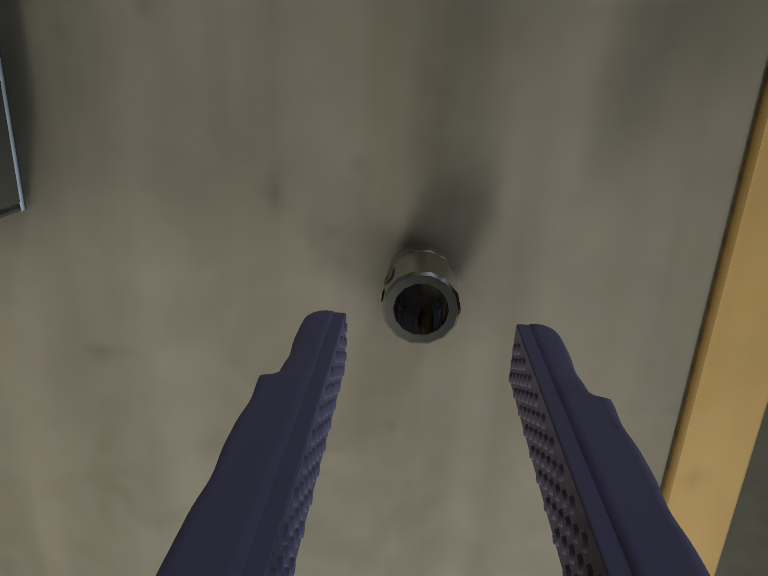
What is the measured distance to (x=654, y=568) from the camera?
0.271ft

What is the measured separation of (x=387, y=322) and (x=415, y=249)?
0.102ft

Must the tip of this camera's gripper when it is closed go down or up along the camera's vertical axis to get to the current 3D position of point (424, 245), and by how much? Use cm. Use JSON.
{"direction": "up", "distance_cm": 3.1}

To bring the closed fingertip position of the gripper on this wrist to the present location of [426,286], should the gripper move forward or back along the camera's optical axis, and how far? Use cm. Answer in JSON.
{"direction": "forward", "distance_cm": 3.9}

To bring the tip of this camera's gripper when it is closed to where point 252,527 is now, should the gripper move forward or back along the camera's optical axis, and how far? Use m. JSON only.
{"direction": "back", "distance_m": 0.080}

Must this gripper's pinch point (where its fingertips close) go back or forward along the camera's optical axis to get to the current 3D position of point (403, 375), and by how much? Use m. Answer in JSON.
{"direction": "forward", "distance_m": 0.072}

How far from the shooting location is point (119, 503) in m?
0.269

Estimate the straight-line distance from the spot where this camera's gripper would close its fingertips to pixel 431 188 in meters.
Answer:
0.068

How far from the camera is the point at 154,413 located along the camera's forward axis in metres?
0.252

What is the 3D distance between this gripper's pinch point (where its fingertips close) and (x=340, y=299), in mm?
69

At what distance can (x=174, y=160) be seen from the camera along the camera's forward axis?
0.215 meters

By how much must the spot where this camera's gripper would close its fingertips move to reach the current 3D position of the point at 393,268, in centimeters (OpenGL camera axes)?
(-0.9, 2.2, -3.9)

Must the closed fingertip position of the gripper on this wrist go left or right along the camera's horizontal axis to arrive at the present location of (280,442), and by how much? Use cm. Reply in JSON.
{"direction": "left", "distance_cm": 3.0}

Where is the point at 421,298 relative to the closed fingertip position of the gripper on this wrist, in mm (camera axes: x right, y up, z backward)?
(1, 12, -40)

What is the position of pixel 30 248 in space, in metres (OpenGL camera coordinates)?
(-0.133, 0.015, -0.230)

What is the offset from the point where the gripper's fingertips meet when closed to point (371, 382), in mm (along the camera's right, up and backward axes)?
(-17, -21, -74)

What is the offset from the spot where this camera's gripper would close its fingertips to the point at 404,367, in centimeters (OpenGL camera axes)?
(-0.4, -1.5, -7.1)

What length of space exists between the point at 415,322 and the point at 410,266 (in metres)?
0.021

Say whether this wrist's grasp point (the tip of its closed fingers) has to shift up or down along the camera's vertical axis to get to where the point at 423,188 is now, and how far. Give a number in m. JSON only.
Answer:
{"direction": "up", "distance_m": 0.050}

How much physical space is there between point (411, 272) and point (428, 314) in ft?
0.083
